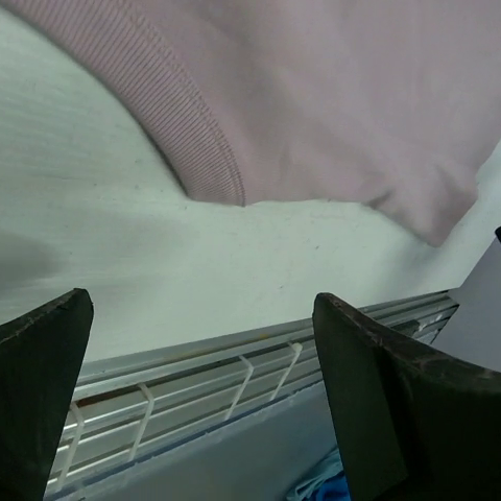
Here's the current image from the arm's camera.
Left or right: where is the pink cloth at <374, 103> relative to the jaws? right
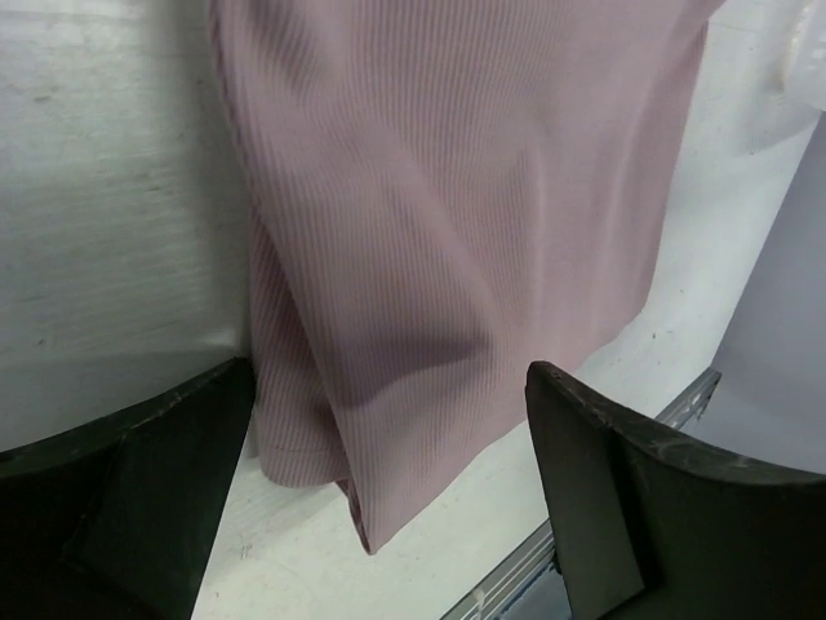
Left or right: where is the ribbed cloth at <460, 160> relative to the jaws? right
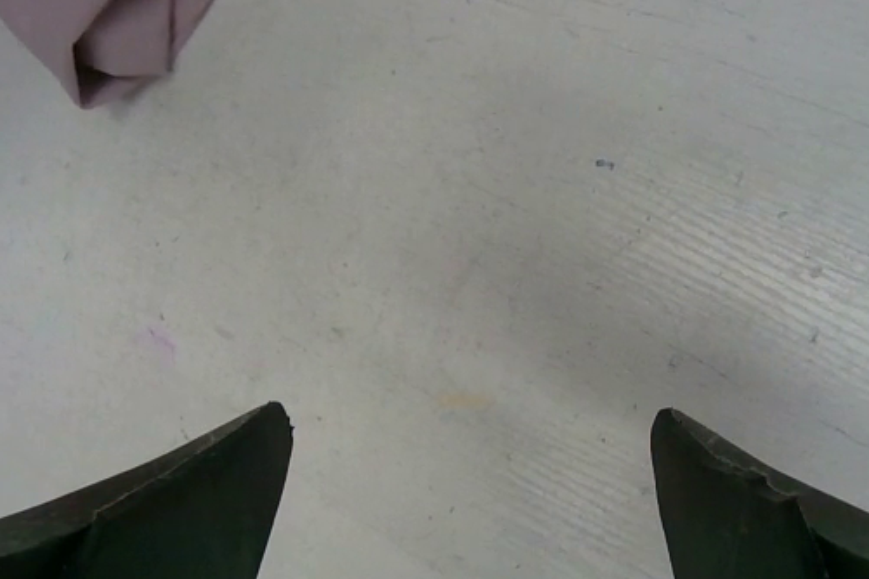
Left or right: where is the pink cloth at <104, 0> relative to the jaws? left
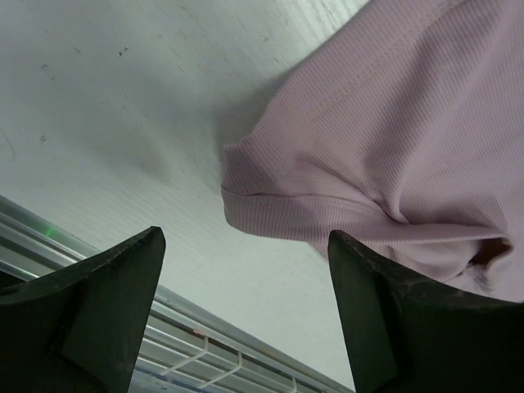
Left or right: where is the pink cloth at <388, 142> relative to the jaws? right
